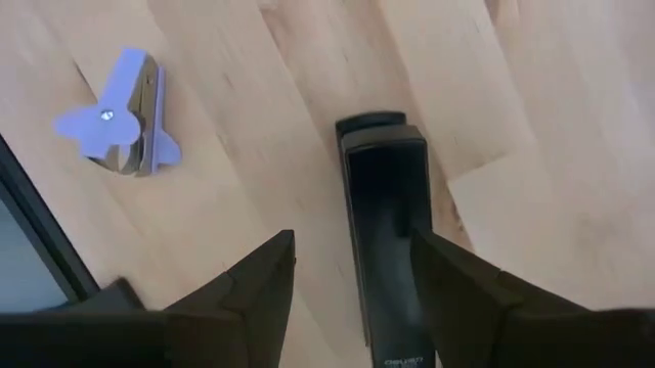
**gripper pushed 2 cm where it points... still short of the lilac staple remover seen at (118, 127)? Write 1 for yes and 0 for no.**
1

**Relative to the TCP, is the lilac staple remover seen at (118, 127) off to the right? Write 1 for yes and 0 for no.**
0

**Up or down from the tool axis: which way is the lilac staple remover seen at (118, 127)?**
up

